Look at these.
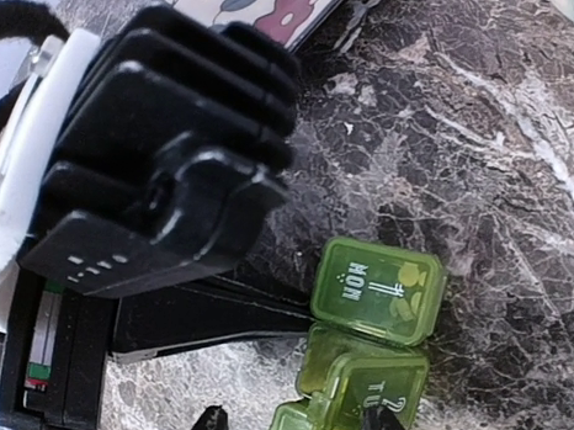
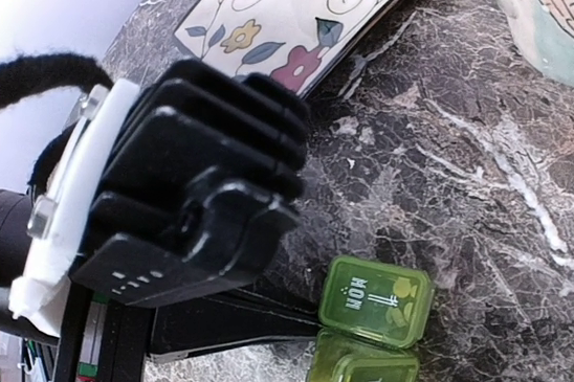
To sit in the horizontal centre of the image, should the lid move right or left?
left
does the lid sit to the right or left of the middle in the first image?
right
